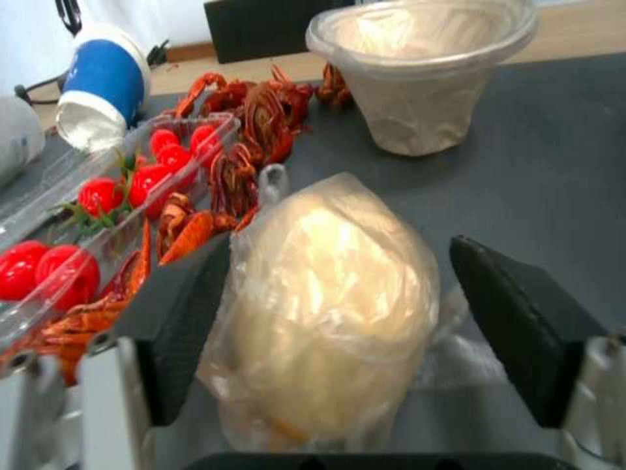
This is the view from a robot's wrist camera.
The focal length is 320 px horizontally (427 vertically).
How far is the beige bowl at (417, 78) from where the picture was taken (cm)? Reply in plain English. The beige bowl at (417, 78) lies at roughly 17.7 cm from the camera.
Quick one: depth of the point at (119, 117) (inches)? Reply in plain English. Seen from the camera, the point at (119, 117) lies at a depth of 14.5 in.
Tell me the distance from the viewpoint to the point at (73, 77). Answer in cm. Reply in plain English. In camera coordinates, the point at (73, 77) has a depth of 36.6 cm.
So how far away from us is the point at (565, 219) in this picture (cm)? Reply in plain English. The point at (565, 219) sits 17.4 cm from the camera.
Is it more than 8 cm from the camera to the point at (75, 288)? yes
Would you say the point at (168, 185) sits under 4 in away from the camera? no
